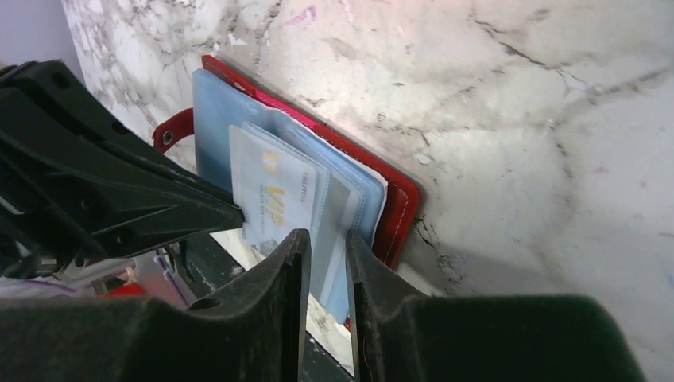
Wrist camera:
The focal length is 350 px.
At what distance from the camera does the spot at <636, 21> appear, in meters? The spot at <636, 21> sits about 0.073 meters away.
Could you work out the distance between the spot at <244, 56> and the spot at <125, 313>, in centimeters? Best guess: 17.9 centimeters.
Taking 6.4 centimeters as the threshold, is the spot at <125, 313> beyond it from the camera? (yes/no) no
